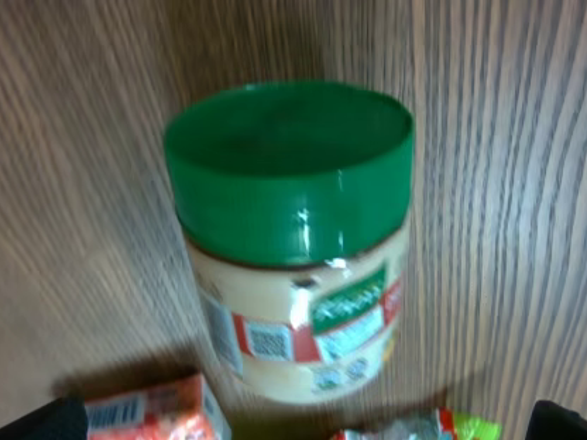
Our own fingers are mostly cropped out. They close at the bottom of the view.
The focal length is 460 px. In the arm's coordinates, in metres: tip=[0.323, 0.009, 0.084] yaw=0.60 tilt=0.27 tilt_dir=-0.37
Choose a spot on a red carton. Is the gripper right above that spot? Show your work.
Red carton: at (158, 428)
Where the gripper would land: (266, 188)
Offset right in the picture ≈ -0.056 m
Offset up in the picture ≈ -0.100 m
Picture right, in the arm's axes = (cos(yaw), sin(yaw)) = (cos(0.60), sin(0.60)) = (0.825, 0.565)
Picture up, in the arm's axes = (-sin(yaw), cos(yaw)) = (-0.565, 0.825)
Move = offset right * picture right + offset up * picture up = -0.056 * (0.825, 0.565) + (-0.100) * (-0.565, 0.825) = (0.010, -0.114) m
Target = tip + move = (0.323, 0.009) + (0.010, -0.114) = (0.333, -0.105) m
Distance to move = sqrt(0.010^2 + (-0.114)^2) = 0.114 m
Lined up (within 0.02 m)? 0.114 >= 0.02, so no
